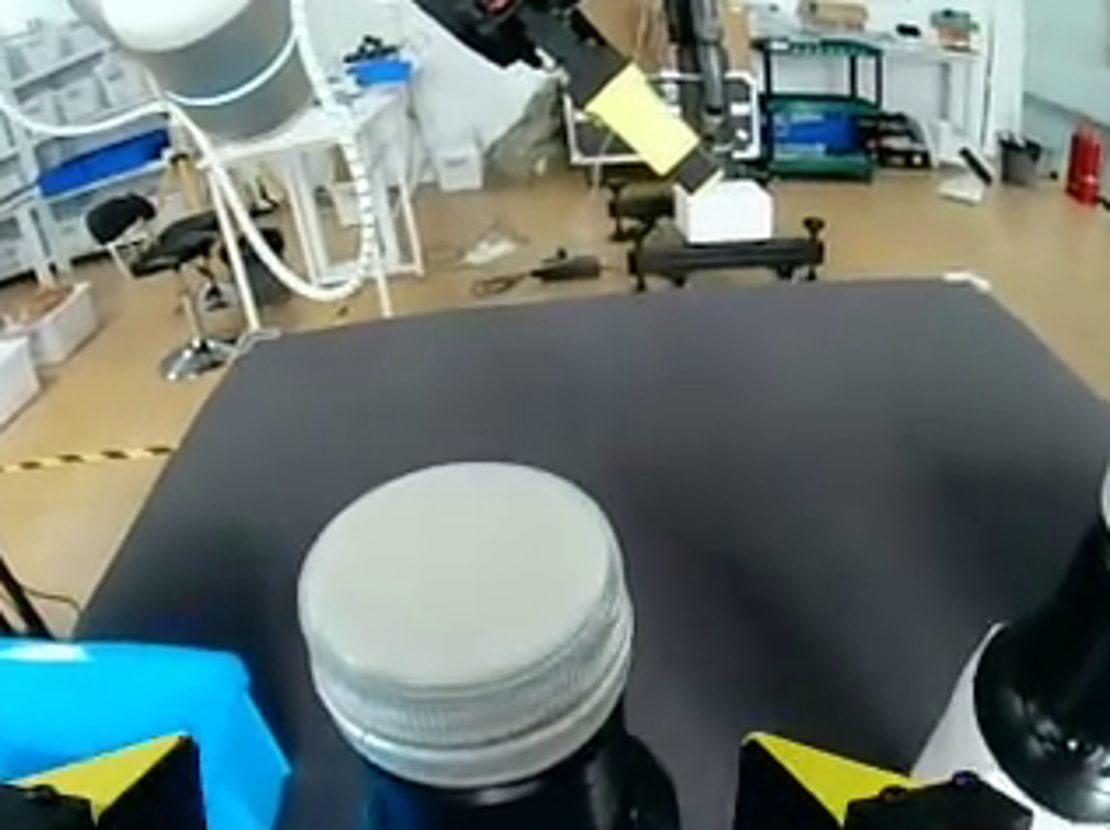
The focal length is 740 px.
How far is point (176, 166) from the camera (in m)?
3.35
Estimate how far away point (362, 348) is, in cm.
58.5
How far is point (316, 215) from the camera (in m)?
2.69
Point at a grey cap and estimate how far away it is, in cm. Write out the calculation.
Location: (467, 625)
Opposite edges: (312, 658), (624, 591)
Span in pixels = sqrt((624 - 312)**2 + (658 - 591)**2) = 319 px
Real span ~ 3.6 cm
Depth = focal length * real span / span in pixels = 740 * 3.6 / 319 = 8.4 cm
